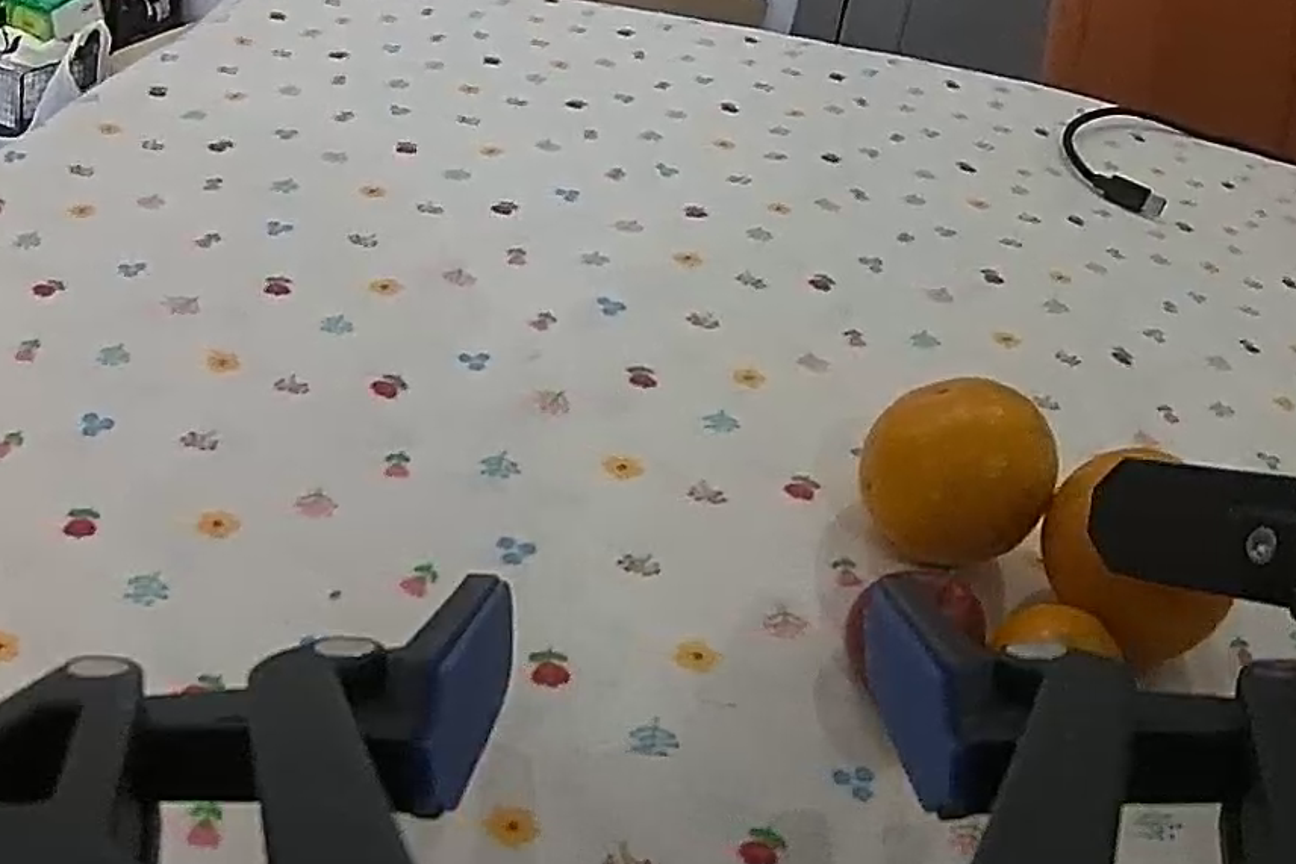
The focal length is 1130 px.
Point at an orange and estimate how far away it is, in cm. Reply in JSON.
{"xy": [963, 459], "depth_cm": 20.5}
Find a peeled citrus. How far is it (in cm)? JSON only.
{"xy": [1056, 616], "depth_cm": 18.3}
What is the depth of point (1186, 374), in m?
0.306
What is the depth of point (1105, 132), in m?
0.476
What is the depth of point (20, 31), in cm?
135.4
